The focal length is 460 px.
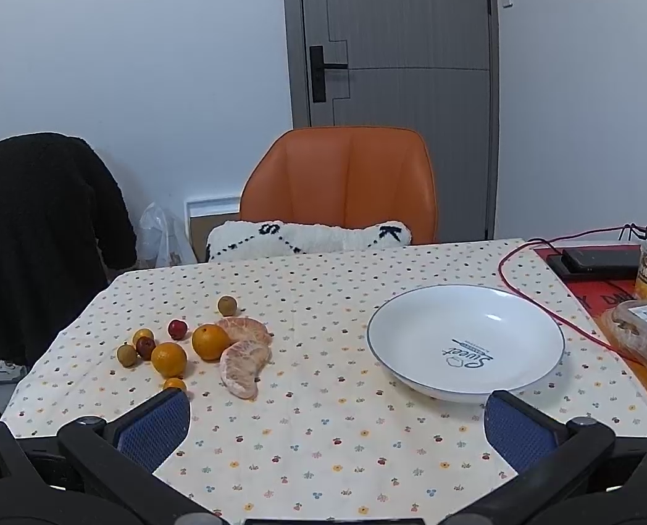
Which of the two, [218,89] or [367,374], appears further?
[218,89]

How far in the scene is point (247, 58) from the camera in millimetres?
1723

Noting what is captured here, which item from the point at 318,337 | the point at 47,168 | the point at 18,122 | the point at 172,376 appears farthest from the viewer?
the point at 18,122

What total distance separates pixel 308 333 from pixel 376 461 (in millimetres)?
218

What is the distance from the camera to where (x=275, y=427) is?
40.7cm

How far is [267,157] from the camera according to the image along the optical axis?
3.630 feet

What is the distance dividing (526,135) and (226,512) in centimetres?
169.9

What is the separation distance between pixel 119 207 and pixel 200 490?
1.281 metres

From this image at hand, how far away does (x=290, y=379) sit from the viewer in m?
0.470

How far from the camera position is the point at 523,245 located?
0.739 m

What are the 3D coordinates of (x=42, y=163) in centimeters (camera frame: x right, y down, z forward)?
(-79.7, -28.8, 111.5)

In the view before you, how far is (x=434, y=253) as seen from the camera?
0.733 metres

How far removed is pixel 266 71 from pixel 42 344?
51.62 inches

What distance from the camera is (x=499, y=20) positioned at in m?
1.659

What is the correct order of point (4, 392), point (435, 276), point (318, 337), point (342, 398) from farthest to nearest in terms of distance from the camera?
point (4, 392)
point (435, 276)
point (318, 337)
point (342, 398)

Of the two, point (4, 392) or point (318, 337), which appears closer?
point (318, 337)

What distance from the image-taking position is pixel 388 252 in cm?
75.6

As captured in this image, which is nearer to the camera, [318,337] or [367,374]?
[367,374]

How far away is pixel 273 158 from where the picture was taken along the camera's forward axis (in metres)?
1.098

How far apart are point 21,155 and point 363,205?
96.1 centimetres

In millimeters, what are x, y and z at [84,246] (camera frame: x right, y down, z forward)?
(-704, -53, 1231)

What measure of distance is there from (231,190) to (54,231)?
2.981 ft

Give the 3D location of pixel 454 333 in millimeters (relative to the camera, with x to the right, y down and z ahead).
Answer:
(151, 81, 512)
